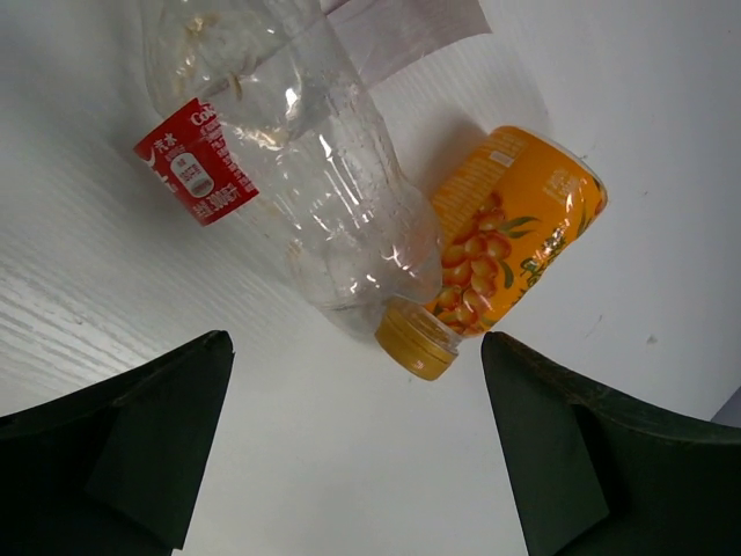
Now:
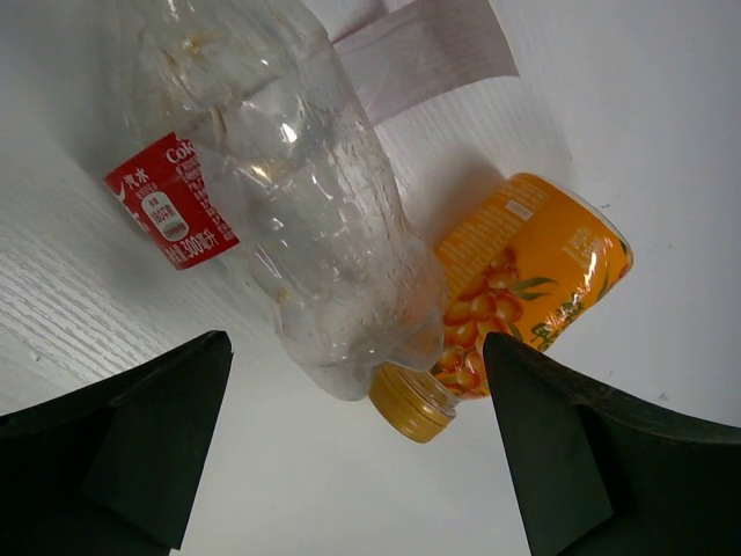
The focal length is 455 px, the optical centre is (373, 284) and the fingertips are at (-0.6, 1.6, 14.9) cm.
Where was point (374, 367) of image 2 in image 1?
[382, 301]
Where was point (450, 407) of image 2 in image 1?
[453, 346]
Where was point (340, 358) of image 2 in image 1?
[351, 295]
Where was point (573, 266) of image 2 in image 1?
[553, 205]
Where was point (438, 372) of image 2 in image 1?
[439, 312]
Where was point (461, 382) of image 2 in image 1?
[461, 319]
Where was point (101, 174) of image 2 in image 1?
[130, 145]
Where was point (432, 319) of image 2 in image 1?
[431, 256]
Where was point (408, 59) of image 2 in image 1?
[391, 26]
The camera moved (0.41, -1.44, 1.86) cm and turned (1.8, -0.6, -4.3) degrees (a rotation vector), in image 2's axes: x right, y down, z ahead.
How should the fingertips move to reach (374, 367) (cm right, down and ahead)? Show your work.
Same point in image 1: (382, 301)
Lens distortion: small
With the camera's turn undone = (382, 301) rotated by (-1.8, 0.6, 4.3) degrees = (385, 316)
Parallax in y = 316 - 367 = -51 px
Pixels from centre = 316 - 284 = 32 px
Depth = (focal length · move down - pixels from centre · move ahead) / parallax = (455 · (-1.44) - 32 · 1.86) / (-51) = (-655.2 - 59.52) / (-51) = -714.72 / (-51) = 14.0 cm
Right of the camera = (x - centre x) · depth / focal length = (374 - 373) · 14.0 / 455 = 0.0 cm
Down from the camera = (y - centre y) · depth / focal length = (367 - 284) · 14.0 / 455 = 2.6 cm
From the fingertips = (right, down, depth) - fingertips = (0.0, 2.6, 14.0) - (-0.6, 1.6, 14.9) = (0.6, 1.0, -0.9) cm
Would the fingertips close on that exact spot? yes
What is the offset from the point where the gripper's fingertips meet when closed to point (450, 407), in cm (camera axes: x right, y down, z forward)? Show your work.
Same point in image 1: (453, 346)
Lens distortion: small
With the camera's turn undone = (453, 346) rotated by (-1.8, 0.6, 4.3) degrees = (453, 367)
Parallax in y = 367 - 407 = -40 px
Pixels from centre = 367 - 284 = 83 px
Depth = (focal length · move down - pixels from centre · move ahead) / parallax = (455 · (-1.44) - 83 · 1.86) / (-40) = (-655.2 - 154.38) / (-40) = -809.58 / (-40) = 20.2 cm
Right of the camera = (x - centre x) · depth / focal length = (450 - 373) · 20.2 / 455 = 3.4 cm
Down from the camera = (y - centre y) · depth / focal length = (407 - 284) · 20.2 / 455 = 5.5 cm
From the fingertips = (right, down, depth) - fingertips = (3.4, 5.5, 20.2) - (-0.6, 1.6, 14.9) = (4.0, 3.9, 5.3) cm
Would the fingertips close on that exact spot? no
